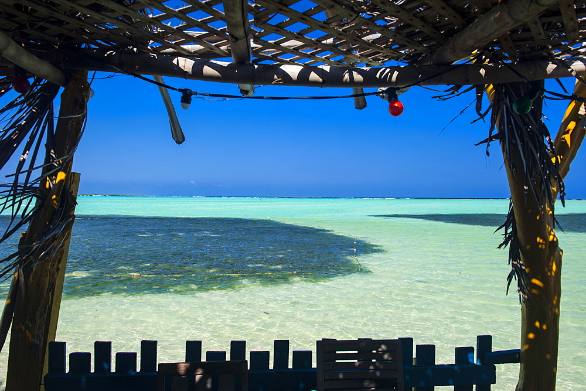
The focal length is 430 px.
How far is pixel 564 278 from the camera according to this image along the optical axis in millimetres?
8430

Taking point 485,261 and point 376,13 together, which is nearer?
point 376,13

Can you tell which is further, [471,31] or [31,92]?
[31,92]

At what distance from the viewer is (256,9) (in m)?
2.27

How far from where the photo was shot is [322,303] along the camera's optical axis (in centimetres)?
637

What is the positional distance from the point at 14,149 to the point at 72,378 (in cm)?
143

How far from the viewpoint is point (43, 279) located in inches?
96.2

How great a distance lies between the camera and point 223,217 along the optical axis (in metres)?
27.1

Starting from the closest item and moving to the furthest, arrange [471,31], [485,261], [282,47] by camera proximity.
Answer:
[471,31] → [282,47] → [485,261]

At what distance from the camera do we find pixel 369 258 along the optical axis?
1046cm

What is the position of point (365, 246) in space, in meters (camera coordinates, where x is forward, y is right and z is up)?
(12.71, 2.16, -1.52)

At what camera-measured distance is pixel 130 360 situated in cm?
246

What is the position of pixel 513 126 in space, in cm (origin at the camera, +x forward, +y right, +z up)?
(270, 140, 43)

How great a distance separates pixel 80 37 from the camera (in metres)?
2.48

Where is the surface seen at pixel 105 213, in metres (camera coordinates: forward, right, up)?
(31.14, -13.73, -1.33)

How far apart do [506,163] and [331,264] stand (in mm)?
7142

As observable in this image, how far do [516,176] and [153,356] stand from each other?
8.09ft

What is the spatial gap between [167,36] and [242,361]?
193 cm

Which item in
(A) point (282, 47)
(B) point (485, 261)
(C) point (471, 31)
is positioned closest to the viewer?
(C) point (471, 31)

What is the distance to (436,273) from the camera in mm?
8867

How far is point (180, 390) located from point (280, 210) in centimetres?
3761

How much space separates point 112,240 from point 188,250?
3.77 meters

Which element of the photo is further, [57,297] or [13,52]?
[57,297]
